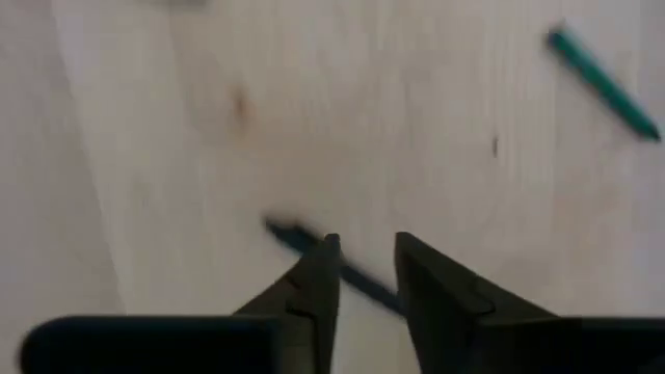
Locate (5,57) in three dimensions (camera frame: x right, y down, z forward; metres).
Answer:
(-0.139, -0.056, 0.142)

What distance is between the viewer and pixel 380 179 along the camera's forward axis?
172 mm

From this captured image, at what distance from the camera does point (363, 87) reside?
0.163 m

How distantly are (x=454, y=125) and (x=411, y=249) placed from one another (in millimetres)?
103

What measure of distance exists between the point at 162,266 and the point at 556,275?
218 mm

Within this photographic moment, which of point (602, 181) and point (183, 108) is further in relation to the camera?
point (602, 181)

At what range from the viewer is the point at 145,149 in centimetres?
15.5

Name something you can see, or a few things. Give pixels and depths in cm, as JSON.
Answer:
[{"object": "dark stick", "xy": [301, 241], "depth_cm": 17.1}]

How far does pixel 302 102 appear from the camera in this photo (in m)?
0.161

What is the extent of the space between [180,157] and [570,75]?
203 mm

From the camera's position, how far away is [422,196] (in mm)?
177

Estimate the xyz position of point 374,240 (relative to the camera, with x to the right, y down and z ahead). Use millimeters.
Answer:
(21, 27, 178)

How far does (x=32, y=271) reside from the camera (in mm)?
158

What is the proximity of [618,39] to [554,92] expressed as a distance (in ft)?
0.143

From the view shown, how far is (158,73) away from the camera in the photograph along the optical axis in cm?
15.0

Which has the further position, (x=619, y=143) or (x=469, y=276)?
(x=619, y=143)

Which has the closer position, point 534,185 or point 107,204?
point 107,204

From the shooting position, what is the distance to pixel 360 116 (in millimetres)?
165
